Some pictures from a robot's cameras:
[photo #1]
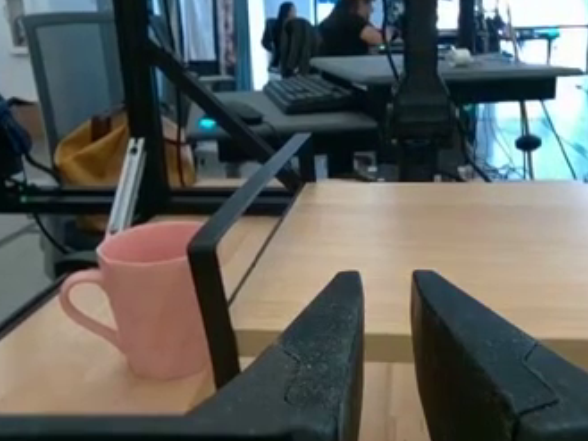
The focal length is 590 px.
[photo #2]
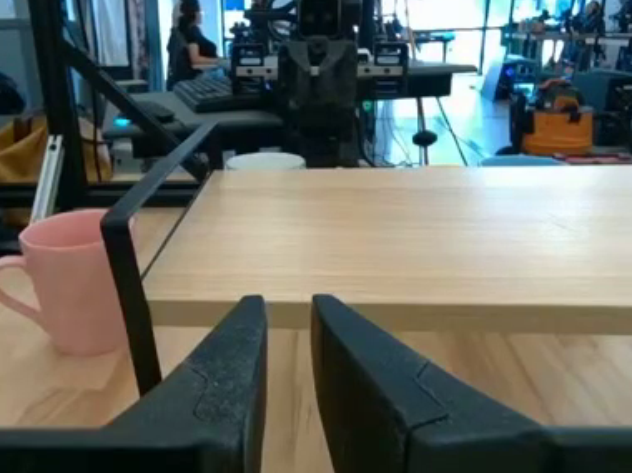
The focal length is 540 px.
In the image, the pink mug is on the left.
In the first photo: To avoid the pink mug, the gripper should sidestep right.
